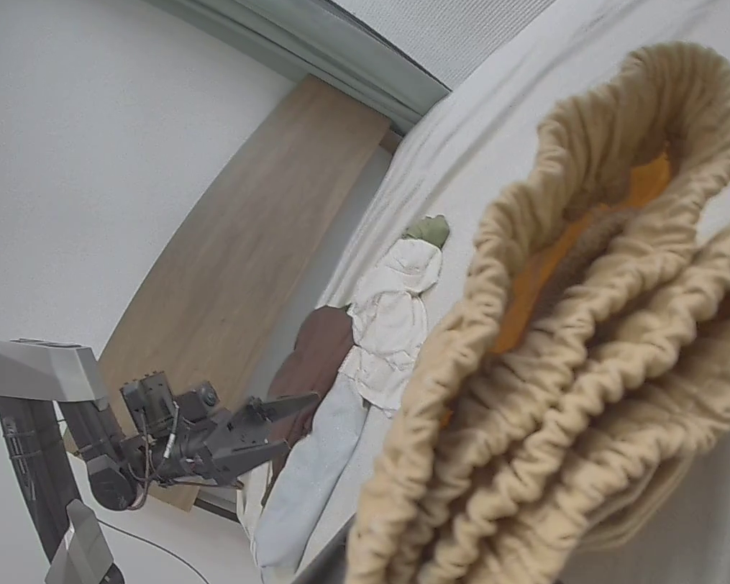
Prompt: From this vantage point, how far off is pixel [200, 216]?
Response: From where the picture was taken, pixel [200, 216] is about 1104mm away.

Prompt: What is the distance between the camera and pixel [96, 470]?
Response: Pixel [96, 470] has a depth from the camera of 344mm.

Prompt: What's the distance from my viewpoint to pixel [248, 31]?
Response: The camera sees pixel [248, 31] at a depth of 1254mm.

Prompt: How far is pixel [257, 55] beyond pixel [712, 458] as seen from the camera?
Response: With pixel [712, 458] set to zero depth, pixel [257, 55] sits at 1245mm.

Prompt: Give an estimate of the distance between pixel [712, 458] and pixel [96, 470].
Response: The vector from pixel [712, 458] to pixel [96, 470] has a length of 525mm.

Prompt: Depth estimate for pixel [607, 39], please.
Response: In this image, the depth of pixel [607, 39] is roughly 400mm.

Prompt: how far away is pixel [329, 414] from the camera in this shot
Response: The distance from the camera to pixel [329, 414] is 548mm.

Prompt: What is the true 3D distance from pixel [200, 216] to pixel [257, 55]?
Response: Between pixel [200, 216] and pixel [257, 55], the distance is 757mm.

